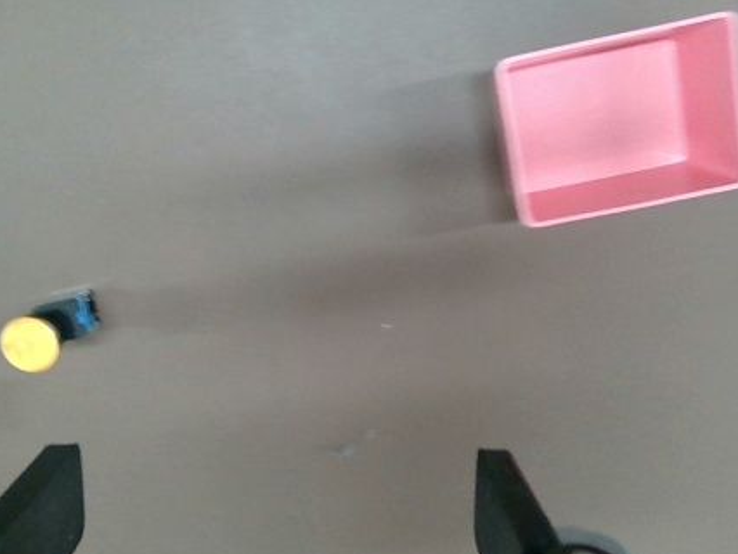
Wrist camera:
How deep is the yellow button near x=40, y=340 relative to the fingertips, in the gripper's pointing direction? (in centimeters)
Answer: 28.6 cm
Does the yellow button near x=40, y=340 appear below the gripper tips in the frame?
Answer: no
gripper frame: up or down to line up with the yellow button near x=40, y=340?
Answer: down
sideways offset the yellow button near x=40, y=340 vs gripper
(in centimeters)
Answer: left 18.2 cm
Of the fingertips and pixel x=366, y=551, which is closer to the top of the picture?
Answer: the fingertips
